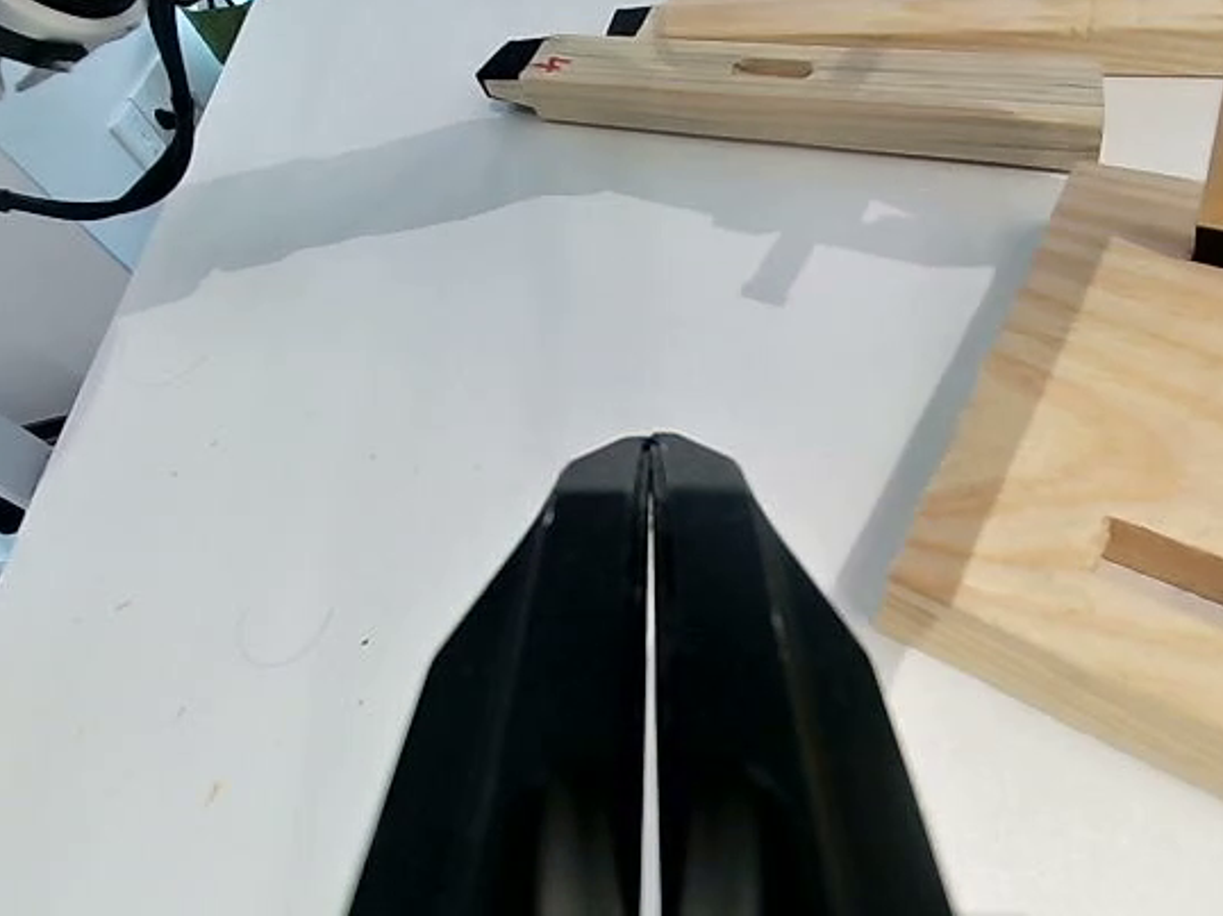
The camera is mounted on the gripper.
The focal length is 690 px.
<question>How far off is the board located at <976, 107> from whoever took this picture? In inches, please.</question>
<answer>about 9.0 in</answer>
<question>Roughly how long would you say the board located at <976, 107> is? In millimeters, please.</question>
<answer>about 243 mm</answer>
